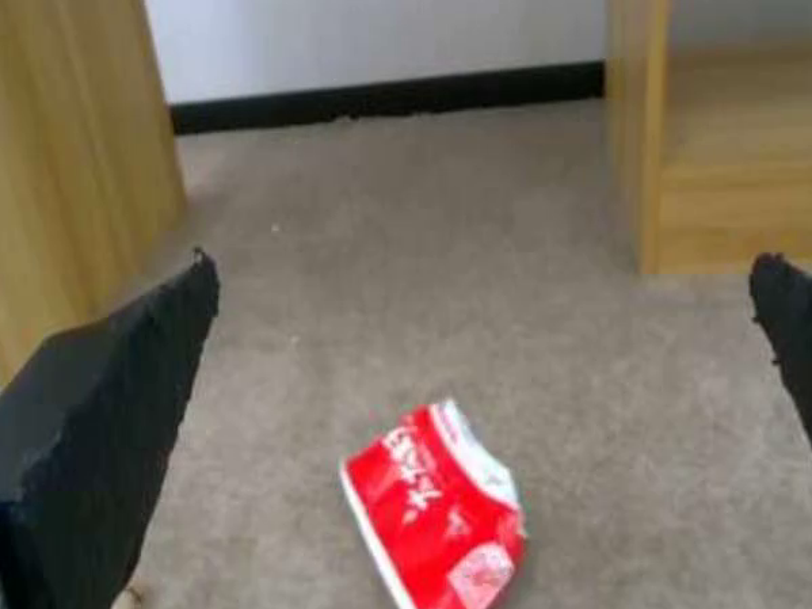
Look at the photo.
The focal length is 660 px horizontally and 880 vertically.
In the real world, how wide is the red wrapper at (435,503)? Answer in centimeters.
9.7 cm
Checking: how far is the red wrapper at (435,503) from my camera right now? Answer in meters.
0.442 m
